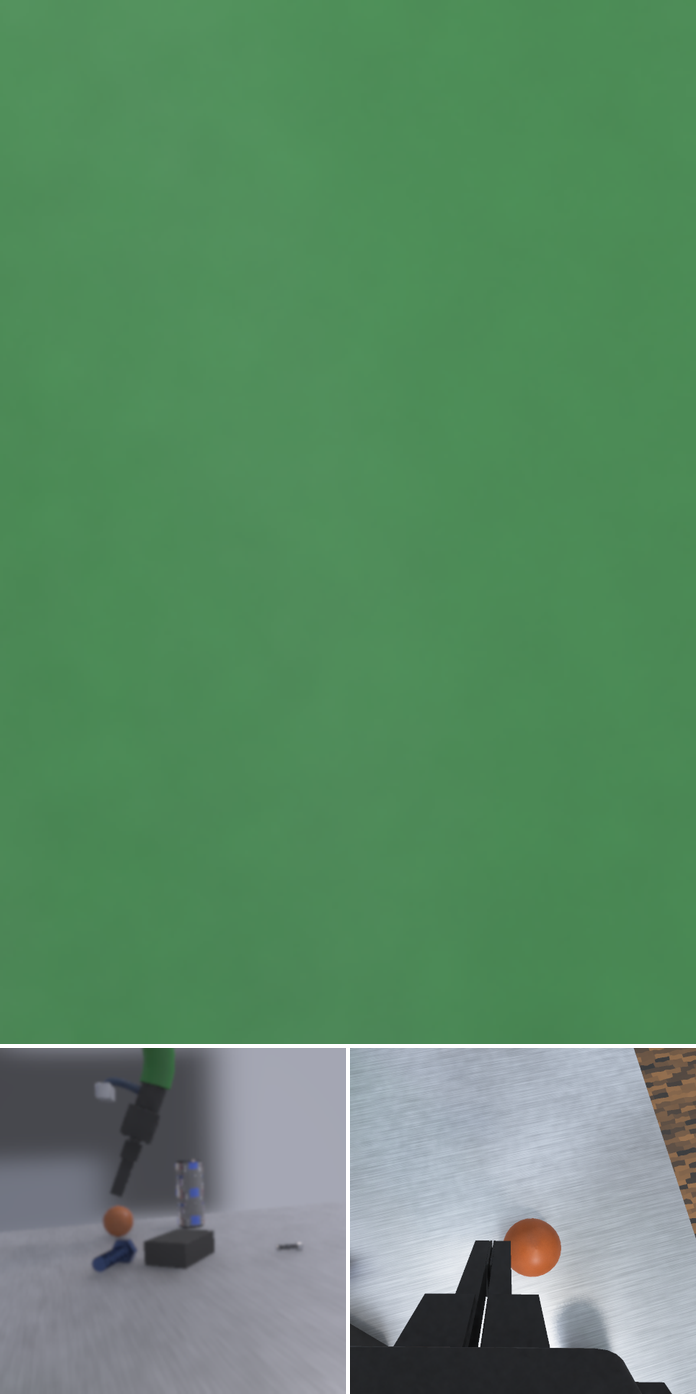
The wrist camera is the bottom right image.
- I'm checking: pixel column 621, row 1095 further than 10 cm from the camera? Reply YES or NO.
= YES
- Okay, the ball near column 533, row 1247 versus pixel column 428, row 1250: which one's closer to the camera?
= ball near column 533, row 1247
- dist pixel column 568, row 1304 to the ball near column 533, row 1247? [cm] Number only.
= 9.7
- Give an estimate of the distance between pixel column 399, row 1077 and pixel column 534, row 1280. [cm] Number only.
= 28.3
